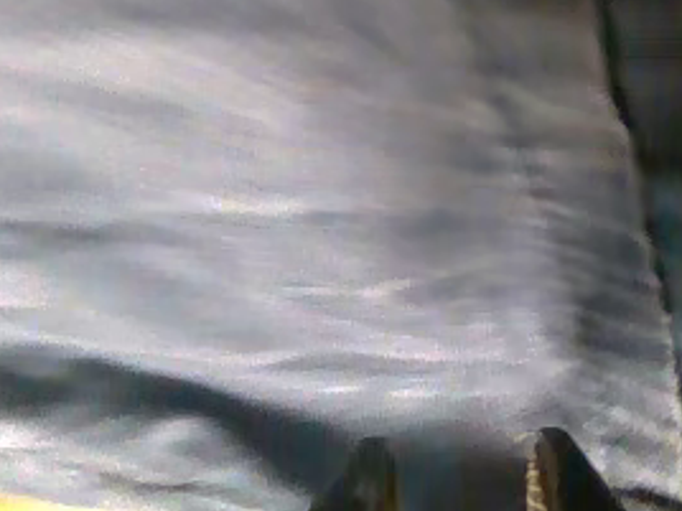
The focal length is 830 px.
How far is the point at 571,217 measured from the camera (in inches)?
3.28

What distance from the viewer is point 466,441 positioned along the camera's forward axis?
0.410 feet

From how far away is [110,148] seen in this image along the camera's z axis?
4.17 inches

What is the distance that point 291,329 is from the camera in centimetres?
12.1

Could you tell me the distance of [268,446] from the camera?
0.15m

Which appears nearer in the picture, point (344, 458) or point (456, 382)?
point (456, 382)

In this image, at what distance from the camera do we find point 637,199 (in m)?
0.08

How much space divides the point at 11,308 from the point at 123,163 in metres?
0.06

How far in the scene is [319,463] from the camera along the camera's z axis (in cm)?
14.9

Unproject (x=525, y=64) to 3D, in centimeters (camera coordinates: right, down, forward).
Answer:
(1.7, -1.7, 7.2)

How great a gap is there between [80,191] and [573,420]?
2.88 inches

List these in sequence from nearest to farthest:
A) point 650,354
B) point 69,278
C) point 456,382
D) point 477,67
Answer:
1. point 477,67
2. point 650,354
3. point 456,382
4. point 69,278

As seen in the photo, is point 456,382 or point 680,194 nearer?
point 680,194

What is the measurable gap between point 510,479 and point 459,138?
67 mm

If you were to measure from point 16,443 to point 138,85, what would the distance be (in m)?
0.13

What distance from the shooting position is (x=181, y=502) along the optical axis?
0.19 m

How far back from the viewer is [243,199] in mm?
103

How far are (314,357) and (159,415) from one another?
0.05 m

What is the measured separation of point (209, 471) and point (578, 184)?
115 mm

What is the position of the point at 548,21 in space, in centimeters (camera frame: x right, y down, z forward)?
(1.8, -2.0, 6.8)

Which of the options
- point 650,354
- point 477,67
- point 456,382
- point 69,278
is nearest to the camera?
point 477,67

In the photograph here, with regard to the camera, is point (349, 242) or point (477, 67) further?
point (349, 242)

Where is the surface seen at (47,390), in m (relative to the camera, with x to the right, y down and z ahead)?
(-0.056, 0.026, 0.171)
